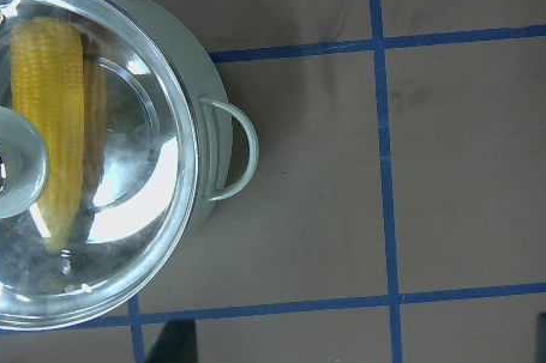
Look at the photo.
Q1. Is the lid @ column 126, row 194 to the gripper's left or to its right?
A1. left

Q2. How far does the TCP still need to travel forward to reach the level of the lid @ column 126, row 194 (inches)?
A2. 9.5

